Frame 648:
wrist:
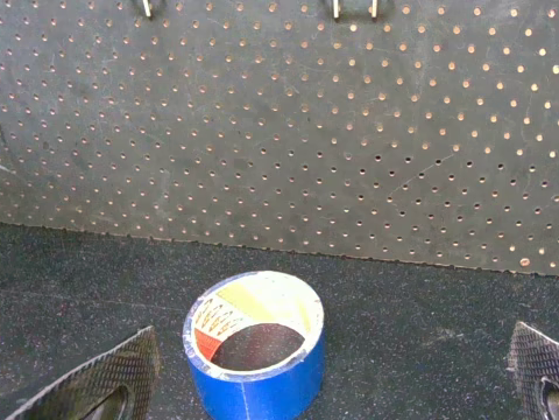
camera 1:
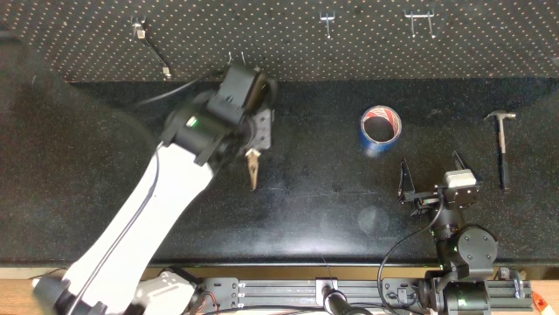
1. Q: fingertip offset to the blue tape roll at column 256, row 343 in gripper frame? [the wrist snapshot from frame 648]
Left 62mm, then down 147mm, then forward 131mm.
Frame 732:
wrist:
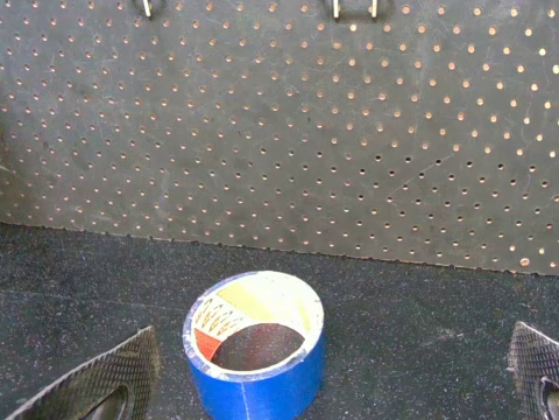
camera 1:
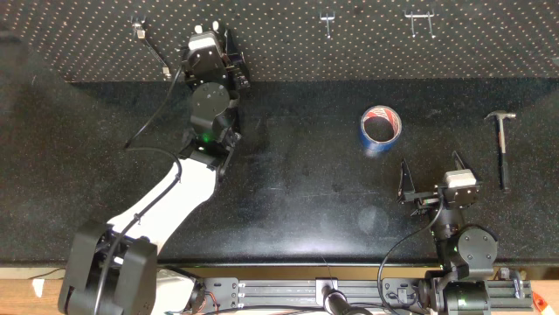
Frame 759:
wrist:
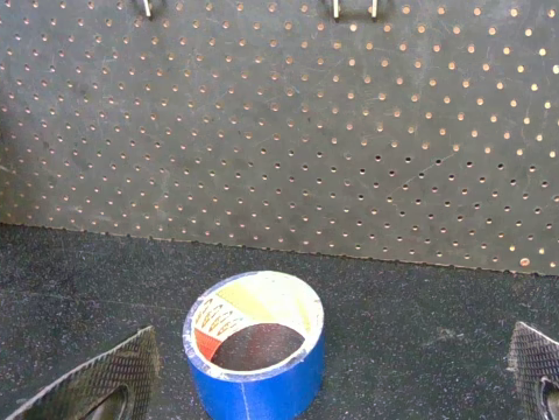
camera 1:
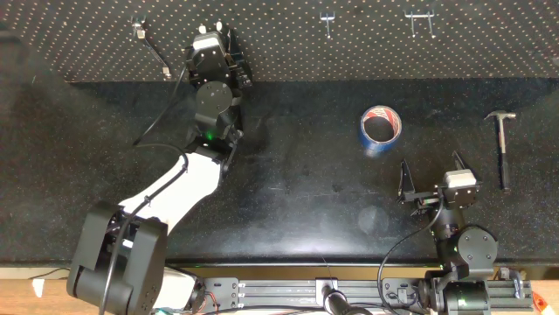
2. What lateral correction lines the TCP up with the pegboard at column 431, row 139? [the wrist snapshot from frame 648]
Right 76mm.
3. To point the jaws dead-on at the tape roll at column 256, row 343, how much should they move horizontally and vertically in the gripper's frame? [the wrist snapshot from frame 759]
Left 62mm, then down 147mm.
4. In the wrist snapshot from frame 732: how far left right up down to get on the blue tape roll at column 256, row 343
Left 62mm, then down 147mm.
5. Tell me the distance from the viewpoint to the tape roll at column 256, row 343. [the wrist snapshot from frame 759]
About 285mm.
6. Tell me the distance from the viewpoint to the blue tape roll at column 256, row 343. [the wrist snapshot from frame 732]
About 285mm.
